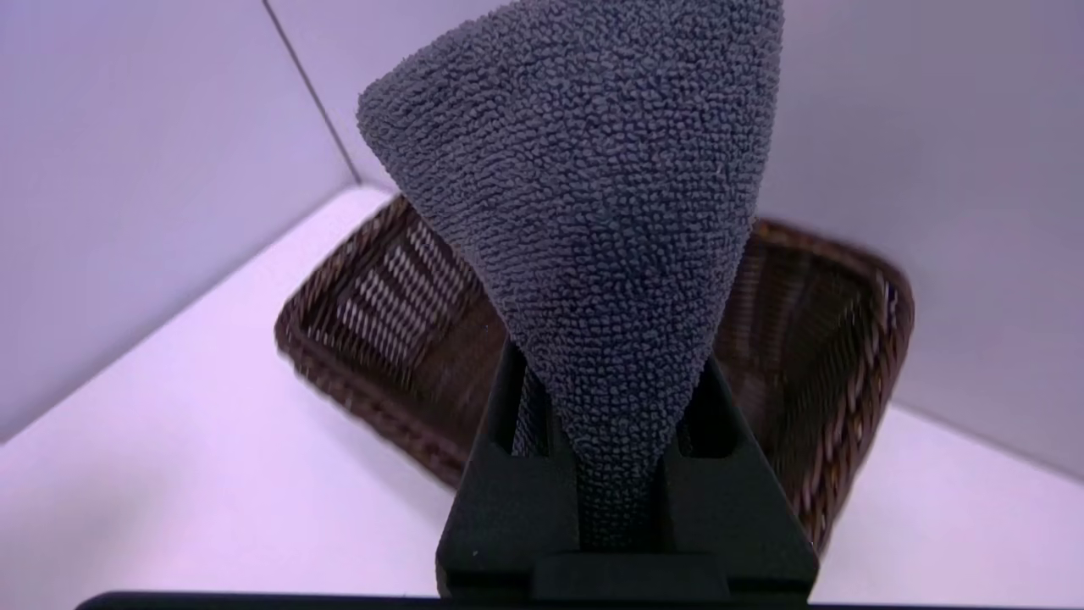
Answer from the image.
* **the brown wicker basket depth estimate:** 37.0 cm
